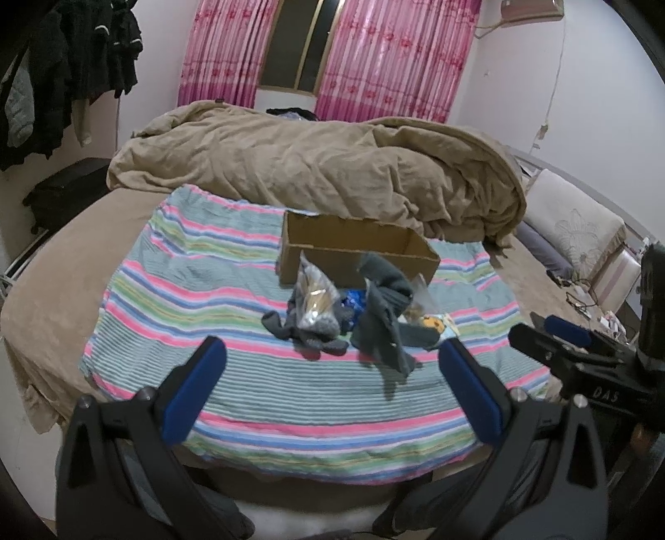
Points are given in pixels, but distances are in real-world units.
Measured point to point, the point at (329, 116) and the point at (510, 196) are 242.0 cm apart.
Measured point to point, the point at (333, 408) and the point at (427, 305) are 21.1 cm apart.
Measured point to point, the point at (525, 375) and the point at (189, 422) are 48.2 cm apart.
